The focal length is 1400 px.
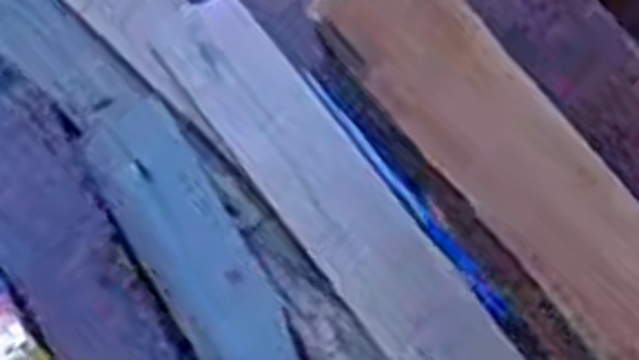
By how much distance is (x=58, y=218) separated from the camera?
1.834ft

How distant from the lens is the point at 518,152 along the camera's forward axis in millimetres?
550

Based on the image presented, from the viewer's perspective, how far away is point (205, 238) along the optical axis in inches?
21.86

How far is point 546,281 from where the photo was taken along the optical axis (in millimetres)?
532

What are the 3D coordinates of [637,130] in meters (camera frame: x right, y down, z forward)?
(0.135, -0.021, 0.598)

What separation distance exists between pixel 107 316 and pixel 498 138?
16.8cm

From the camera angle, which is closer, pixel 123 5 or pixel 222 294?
pixel 222 294

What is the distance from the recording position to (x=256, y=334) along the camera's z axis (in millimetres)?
541

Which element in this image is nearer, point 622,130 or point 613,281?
point 613,281

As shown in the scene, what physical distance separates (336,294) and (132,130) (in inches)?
4.34

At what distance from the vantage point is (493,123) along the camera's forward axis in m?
0.556

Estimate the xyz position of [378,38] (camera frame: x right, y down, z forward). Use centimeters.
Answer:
(2.4, -5.7, 57.3)

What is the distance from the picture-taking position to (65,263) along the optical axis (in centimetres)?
54.9

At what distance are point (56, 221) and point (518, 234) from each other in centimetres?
18.2

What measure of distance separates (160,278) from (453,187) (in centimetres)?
12.0

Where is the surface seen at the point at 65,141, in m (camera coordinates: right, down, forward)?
(-0.104, -0.016, 0.576)

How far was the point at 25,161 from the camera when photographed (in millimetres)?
573

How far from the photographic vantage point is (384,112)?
56.3 cm

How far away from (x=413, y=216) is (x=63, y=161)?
0.145 meters
